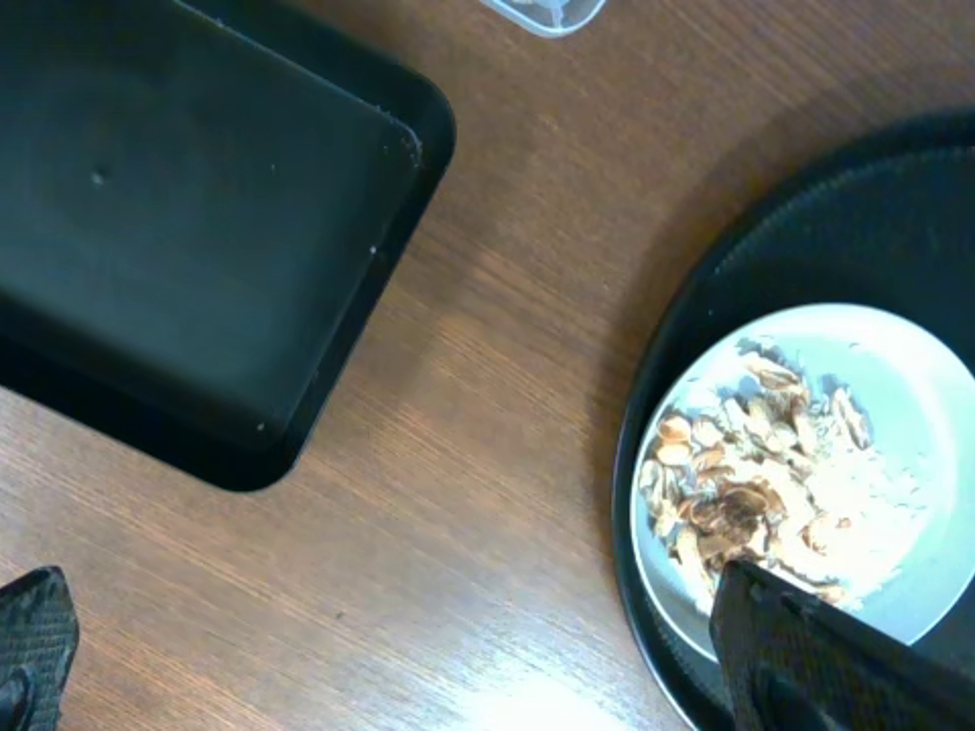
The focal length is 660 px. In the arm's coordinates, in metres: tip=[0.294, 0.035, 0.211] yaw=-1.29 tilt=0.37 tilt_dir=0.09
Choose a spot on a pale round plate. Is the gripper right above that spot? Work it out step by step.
Pale round plate: pixel (848, 344)
Going straight down, the gripper lands at: (364, 396)
Gap right in the picture ≈ 0.237 m
Gap up in the picture ≈ 0.026 m
Picture right, in the arm's axes = (cos(yaw), sin(yaw)) = (cos(-1.29), sin(-1.29)) = (0.277, -0.961)
Picture up, in the arm's axes = (-sin(yaw), cos(yaw)) = (0.961, 0.277)
Move = gap right × picture right + gap up × picture up = 0.237 × (0.277, -0.961) + 0.026 × (0.961, 0.277) = (0.091, -0.221) m
New position = tip + move = (0.294, 0.035) + (0.091, -0.221) = (0.385, -0.186) m
Distance to move = √(0.091² + (-0.221)²) = 0.239 m
Lined up (within 0.02 m)? 0.239 ≥ 0.02, so no
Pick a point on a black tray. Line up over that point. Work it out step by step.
Black tray: pixel (98, 189)
Going straight down, the gripper lands at: (364, 396)
Gap right in the picture ≈ -0.119 m
Gap up in the picture ≈ 0.094 m
Picture right, in the arm's axes = (cos(yaw), sin(yaw)) = (cos(-1.29), sin(-1.29)) = (0.277, -0.961)
Picture up, in the arm's axes = (-sin(yaw), cos(yaw)) = (0.961, 0.277)
Move = gap right × picture right + gap up × picture up = -0.119 × (0.277, -0.961) + 0.094 × (0.961, 0.277) = (0.057, 0.140) m
New position = tip + move = (0.294, 0.035) + (0.057, 0.140) = (0.351, 0.175) m
Distance to move = √(0.057² + 0.140²) = 0.151 m
Lined up before the move (within 0.02 m)? 0.151 ≥ 0.02, so no
